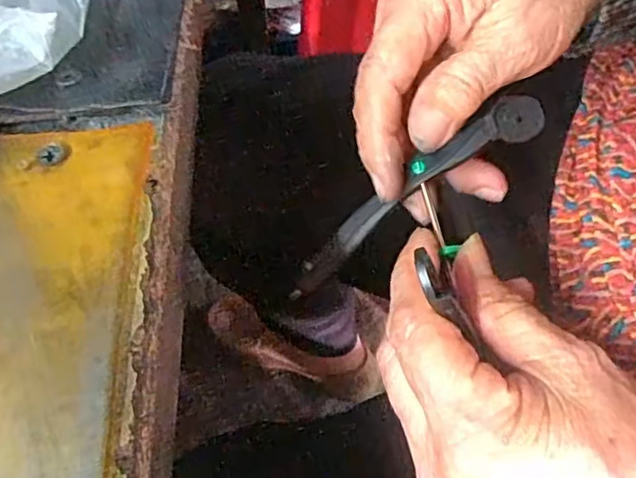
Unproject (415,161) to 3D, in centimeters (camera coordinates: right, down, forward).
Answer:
(3.7, -2.9, 23.1)

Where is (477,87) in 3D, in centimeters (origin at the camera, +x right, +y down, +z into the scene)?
(5.8, -5.5, 22.3)

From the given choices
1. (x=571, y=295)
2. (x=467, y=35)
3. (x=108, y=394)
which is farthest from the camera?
(x=571, y=295)

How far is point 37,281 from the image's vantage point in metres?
0.15

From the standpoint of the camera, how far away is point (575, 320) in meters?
0.27

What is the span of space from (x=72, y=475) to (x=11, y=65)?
99 mm

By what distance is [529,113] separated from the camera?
231 mm

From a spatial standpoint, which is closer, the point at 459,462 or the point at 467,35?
the point at 459,462

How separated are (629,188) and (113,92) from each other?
0.636 ft

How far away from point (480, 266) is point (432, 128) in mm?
54

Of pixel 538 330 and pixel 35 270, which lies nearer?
pixel 35 270

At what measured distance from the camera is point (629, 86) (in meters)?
0.29

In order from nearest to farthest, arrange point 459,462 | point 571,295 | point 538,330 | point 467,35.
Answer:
point 459,462 → point 538,330 → point 467,35 → point 571,295

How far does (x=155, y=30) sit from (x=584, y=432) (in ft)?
0.55

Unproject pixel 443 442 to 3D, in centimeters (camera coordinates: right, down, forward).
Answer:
(3.4, 5.5, 16.6)

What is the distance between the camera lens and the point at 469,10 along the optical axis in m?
0.22

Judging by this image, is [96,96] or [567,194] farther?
[567,194]

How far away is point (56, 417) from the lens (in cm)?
12.9

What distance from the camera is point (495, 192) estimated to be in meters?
0.25

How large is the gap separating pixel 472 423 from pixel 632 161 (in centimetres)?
14.8

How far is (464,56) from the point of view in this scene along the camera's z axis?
224 millimetres

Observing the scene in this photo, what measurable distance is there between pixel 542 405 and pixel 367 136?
10.8cm

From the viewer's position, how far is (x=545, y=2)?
226 mm
